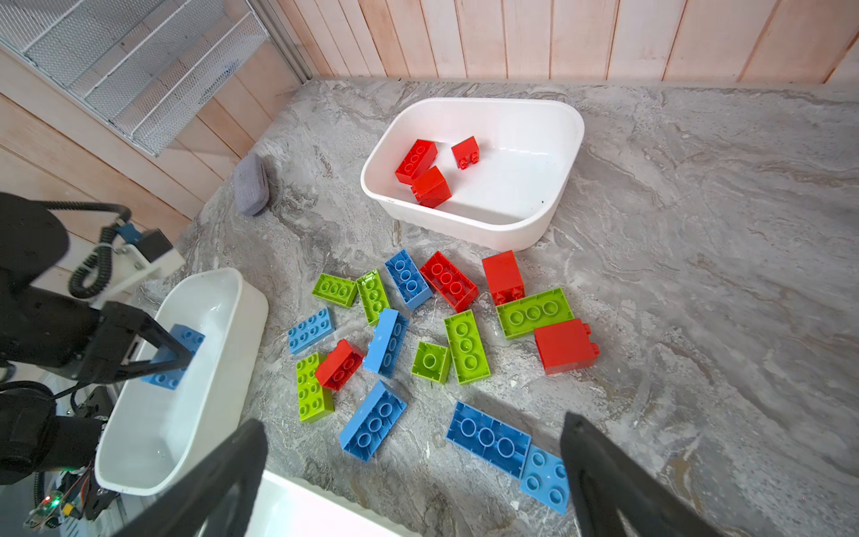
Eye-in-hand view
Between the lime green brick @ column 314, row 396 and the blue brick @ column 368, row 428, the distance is 0.08 m.
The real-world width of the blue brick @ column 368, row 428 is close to 0.04 m.
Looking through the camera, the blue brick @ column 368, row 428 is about 0.29 m away.
